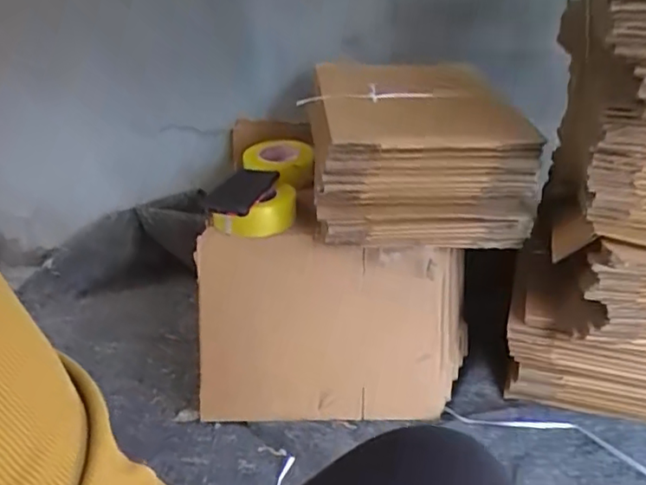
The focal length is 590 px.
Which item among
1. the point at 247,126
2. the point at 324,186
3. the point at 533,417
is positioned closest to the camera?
the point at 324,186

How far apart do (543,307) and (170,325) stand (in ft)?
2.354

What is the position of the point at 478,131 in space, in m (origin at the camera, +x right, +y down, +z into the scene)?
(0.224, -0.161, 0.858)

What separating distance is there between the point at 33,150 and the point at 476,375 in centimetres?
115.2

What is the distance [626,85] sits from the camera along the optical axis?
70.5 cm

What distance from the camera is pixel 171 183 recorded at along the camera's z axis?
1.339 meters

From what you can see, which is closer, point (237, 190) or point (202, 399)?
point (202, 399)

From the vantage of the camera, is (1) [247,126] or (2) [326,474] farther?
(1) [247,126]

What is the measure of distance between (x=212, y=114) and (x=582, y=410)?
3.038 ft

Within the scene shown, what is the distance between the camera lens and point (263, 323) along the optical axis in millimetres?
984

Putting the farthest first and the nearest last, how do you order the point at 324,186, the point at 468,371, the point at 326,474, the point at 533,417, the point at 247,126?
the point at 247,126, the point at 468,371, the point at 533,417, the point at 324,186, the point at 326,474

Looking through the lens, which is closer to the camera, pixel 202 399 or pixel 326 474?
pixel 326 474

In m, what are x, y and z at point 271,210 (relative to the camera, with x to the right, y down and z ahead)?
(-0.084, -0.052, 0.974)

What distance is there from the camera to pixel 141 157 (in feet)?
4.553

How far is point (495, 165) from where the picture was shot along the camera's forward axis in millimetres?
831

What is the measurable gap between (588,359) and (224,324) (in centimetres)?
57.4

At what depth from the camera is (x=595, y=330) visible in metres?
0.819

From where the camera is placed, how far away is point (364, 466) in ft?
1.418

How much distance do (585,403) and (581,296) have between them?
0.801ft

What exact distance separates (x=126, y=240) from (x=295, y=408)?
56.6 cm

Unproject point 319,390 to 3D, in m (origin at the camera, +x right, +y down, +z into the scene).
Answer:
(-0.006, 0.241, 0.971)

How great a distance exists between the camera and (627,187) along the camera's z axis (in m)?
0.758

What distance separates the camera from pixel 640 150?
0.723 metres
